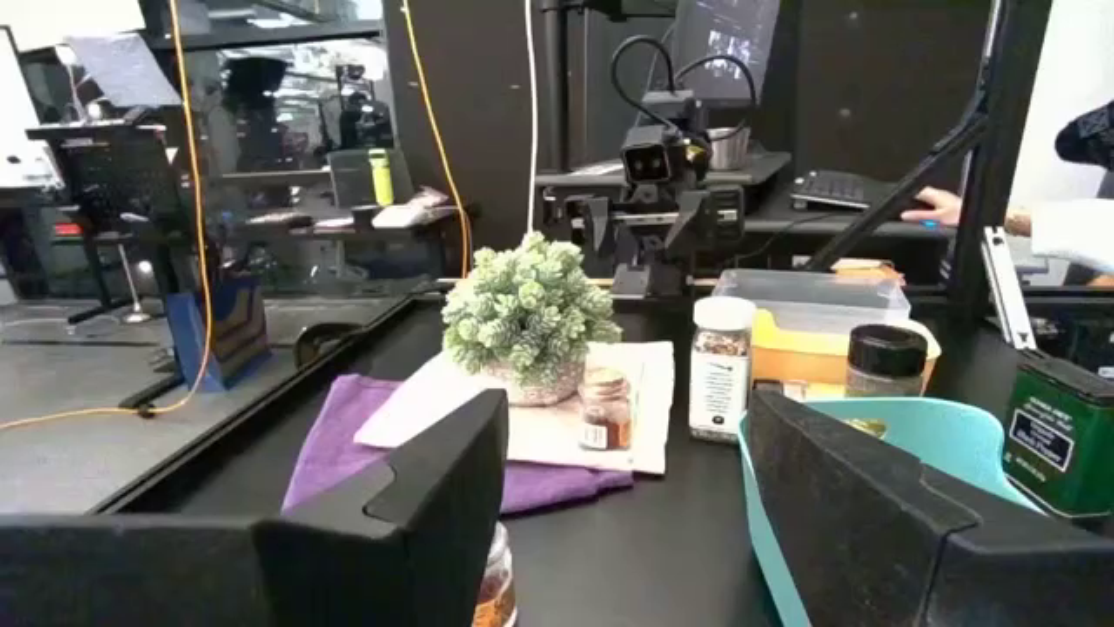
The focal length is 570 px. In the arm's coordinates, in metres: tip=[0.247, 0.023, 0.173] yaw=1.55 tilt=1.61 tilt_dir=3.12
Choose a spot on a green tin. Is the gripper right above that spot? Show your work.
Green tin: at (1057, 458)
Going straight down, the gripper lands: below the image
Offset right in the image: about 0.291 m
Offset up in the image: about 0.207 m
Image right, in the arm's axes = (cos(yaw), sin(yaw)) = (cos(1.55), sin(1.55)) = (0.021, 1.000)
Image up, in the arm's axes = (-sin(yaw), cos(yaw)) = (-1.000, 0.021)
Move = offset right * image right + offset up * image up = 0.291 * (0.021, 1.000) + 0.207 * (-1.000, 0.021) = (-0.201, 0.295) m
Goal = tip + move = (0.247, 0.023) + (-0.201, 0.295) = (0.046, 0.318) m
Distance to move = sqrt((-0.201)^2 + 0.295^2) = 0.357 m
Lined up (within 0.02 m)? 0.357 >= 0.02, so no
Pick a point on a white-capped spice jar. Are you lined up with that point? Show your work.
White-capped spice jar: at (718, 371)
Going straight down, the gripper lands: below the image
Offset right in the image: about 0.100 m
Offset up in the image: about 0.293 m
Image right, in the arm's axes = (cos(yaw), sin(yaw)) = (cos(1.55), sin(1.55)) = (0.021, 1.000)
Image up, in the arm's axes = (-sin(yaw), cos(yaw)) = (-1.000, 0.021)
Move = offset right * image right + offset up * image up = 0.100 * (0.021, 1.000) + 0.293 * (-1.000, 0.021) = (-0.291, 0.106) m
Goal = tip + move = (0.247, 0.023) + (-0.291, 0.106) = (-0.044, 0.129) m
Distance to move = sqrt((-0.291)^2 + 0.106^2) = 0.310 m
Lined up (within 0.02 m)? 0.310 >= 0.02, so no
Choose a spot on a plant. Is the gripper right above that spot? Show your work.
Plant: at (528, 312)
Going straight down, the gripper lands: below the image
Offset right in the image: about -0.041 m
Offset up in the image: about 0.320 m
Image right, in the arm's axes = (cos(yaw), sin(yaw)) = (cos(1.55), sin(1.55)) = (0.021, 1.000)
Image up, in the arm's axes = (-sin(yaw), cos(yaw)) = (-1.000, 0.021)
Move = offset right * image right + offset up * image up = -0.041 * (0.021, 1.000) + 0.320 * (-1.000, 0.021) = (-0.321, -0.034) m
Goal = tip + move = (0.247, 0.023) + (-0.321, -0.034) = (-0.074, -0.011) m
Distance to move = sqrt((-0.321)^2 + (-0.034)^2) = 0.323 m
Lined up (within 0.02 m)? 0.323 >= 0.02, so no
